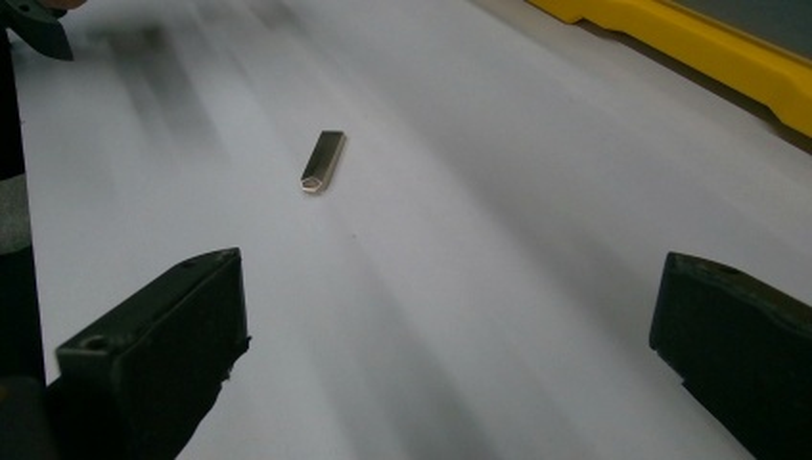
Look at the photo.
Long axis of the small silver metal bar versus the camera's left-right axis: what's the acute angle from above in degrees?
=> 76
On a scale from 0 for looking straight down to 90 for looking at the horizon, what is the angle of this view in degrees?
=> 35
